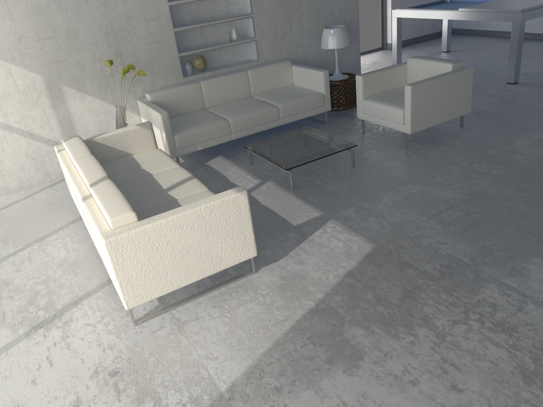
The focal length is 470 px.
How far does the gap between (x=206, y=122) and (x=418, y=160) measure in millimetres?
2019

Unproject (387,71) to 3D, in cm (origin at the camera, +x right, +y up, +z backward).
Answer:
(116, 132, -470)

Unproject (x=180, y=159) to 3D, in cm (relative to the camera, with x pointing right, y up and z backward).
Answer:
(-94, 46, -485)

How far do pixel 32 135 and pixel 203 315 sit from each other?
3.01m

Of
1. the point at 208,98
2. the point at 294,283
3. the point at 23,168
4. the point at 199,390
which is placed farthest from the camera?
the point at 208,98

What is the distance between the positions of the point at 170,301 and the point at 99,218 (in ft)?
2.11

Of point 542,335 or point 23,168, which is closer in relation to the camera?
point 542,335

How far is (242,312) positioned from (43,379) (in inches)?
41.0

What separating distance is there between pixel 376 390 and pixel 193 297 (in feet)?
3.88

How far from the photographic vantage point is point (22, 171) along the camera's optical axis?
4604 millimetres

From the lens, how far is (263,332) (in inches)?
96.0

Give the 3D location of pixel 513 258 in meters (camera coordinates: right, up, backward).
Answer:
(1.40, -0.32, -2.72)

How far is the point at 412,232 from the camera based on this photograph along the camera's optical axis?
122 inches

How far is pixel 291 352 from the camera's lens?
229 centimetres

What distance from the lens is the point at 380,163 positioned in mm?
4138

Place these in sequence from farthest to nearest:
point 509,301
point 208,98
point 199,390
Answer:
point 208,98
point 509,301
point 199,390

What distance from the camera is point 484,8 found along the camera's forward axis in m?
5.73

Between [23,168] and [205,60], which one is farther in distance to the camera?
[205,60]

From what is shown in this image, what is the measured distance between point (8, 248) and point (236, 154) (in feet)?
7.20

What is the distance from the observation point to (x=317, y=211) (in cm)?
350

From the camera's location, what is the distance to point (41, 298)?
2955mm

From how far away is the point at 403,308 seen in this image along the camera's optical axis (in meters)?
2.47

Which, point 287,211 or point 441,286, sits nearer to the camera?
point 441,286
